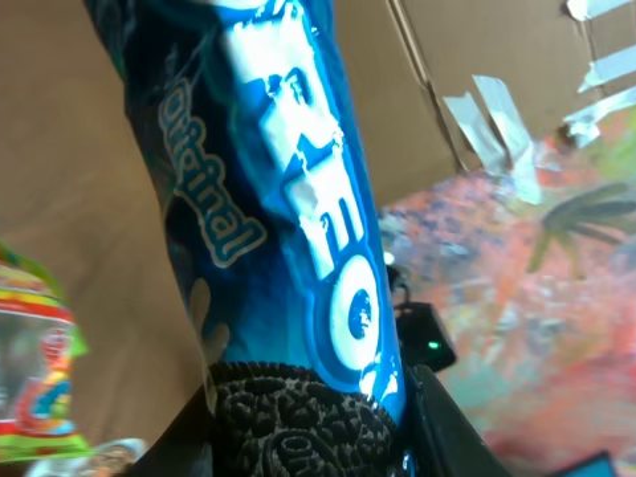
Give the depth of the spot at pixel (482, 223) relative to the camera.
Around 104.2 cm
Say which is nearer to the lens: the spot at pixel (232, 394) or the spot at pixel (550, 427).
The spot at pixel (232, 394)
i need the depth for the spot at pixel (431, 365)
Around 46.5 cm
Looking from the camera, how much further away is the spot at pixel (508, 301) than the spot at pixel (199, 110)?
Around 109.1 cm
How far from the camera would you say the spot at pixel (482, 390) is?
Around 132.2 cm
From the spot at pixel (482, 223), how far is the spot at pixel (199, 110)?
Around 106.0 cm
